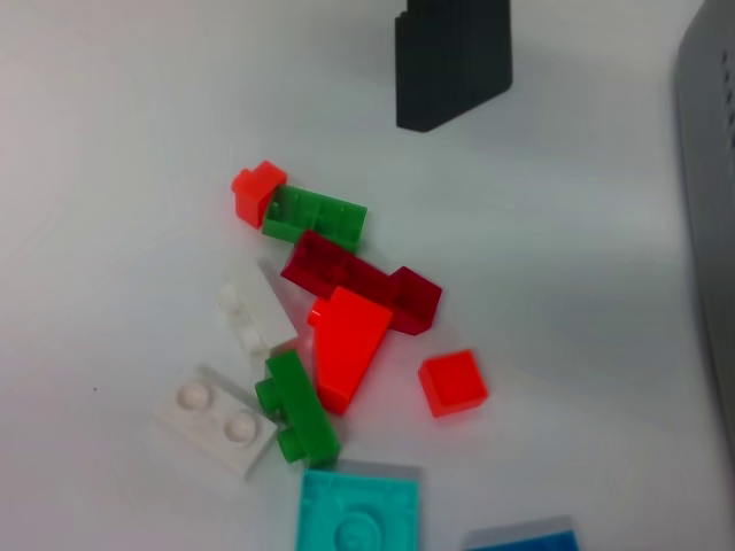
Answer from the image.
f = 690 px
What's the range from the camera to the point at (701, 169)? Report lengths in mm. 253 mm
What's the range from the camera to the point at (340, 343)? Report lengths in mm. 202 mm
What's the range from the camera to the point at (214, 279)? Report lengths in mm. 222 mm
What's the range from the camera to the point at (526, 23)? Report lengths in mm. 304 mm
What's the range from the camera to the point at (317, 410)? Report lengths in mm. 194 mm
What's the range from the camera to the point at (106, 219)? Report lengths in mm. 227 mm
